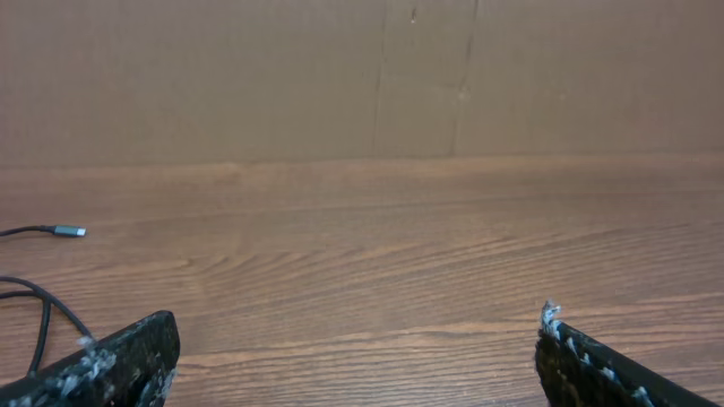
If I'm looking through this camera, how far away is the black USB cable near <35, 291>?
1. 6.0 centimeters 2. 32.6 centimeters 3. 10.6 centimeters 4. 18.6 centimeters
2. 32.6 centimeters

